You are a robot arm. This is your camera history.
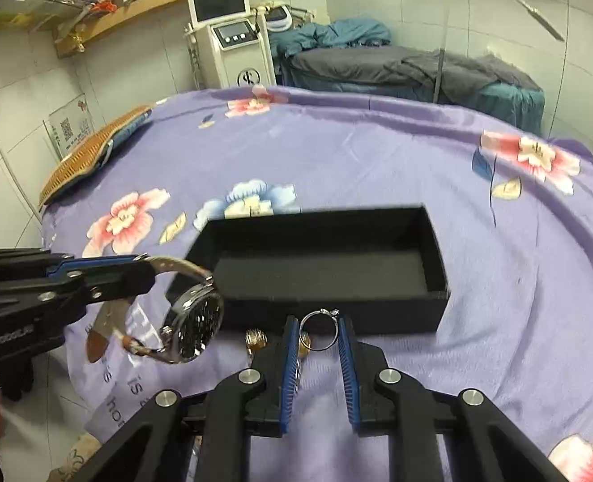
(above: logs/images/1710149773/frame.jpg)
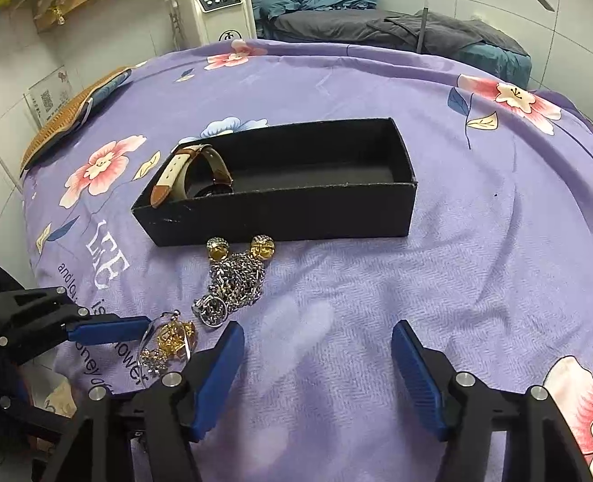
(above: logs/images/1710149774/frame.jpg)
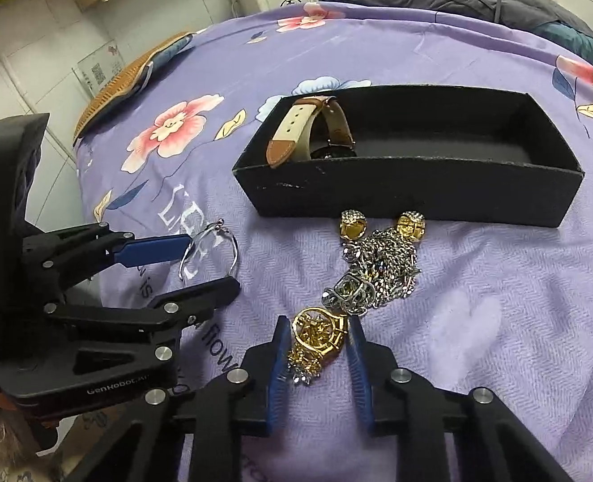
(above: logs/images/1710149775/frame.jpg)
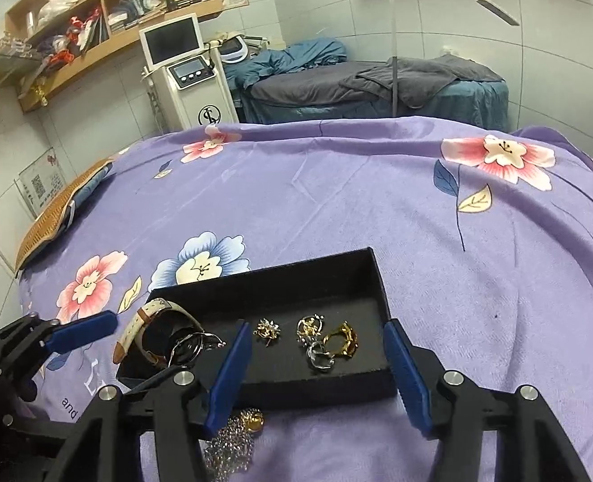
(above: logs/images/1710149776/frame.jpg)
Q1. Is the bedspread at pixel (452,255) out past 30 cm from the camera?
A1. no

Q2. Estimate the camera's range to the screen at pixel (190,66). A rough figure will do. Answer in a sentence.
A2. The estimated depth of the screen at pixel (190,66) from the camera is 121 cm.

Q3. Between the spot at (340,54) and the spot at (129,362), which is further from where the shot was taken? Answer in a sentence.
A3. Of the spot at (129,362) and the spot at (340,54), the one sitting further away is the spot at (340,54).

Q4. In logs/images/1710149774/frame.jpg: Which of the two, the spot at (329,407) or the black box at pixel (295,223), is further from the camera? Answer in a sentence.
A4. Of the pair the spot at (329,407) and the black box at pixel (295,223), the one farther out is the black box at pixel (295,223).

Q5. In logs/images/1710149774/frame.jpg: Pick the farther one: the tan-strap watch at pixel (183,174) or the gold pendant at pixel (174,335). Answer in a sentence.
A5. Of the tan-strap watch at pixel (183,174) and the gold pendant at pixel (174,335), the one with the larger depth is the tan-strap watch.

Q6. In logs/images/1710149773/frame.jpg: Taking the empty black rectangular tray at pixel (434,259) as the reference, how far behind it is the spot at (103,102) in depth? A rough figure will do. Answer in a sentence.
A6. The depth gap between the empty black rectangular tray at pixel (434,259) and the farther spot at (103,102) is 121 cm.

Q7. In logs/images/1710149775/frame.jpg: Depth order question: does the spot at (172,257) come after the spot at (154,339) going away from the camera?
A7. yes

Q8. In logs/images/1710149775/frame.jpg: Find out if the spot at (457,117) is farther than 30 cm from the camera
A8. no

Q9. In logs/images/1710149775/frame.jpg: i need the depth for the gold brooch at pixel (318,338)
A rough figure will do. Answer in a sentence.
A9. In camera coordinates, the gold brooch at pixel (318,338) has a depth of 12 cm.

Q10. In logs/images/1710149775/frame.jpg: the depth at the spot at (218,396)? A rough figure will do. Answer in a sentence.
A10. Looking through the camera, the spot at (218,396) is about 7 cm away.

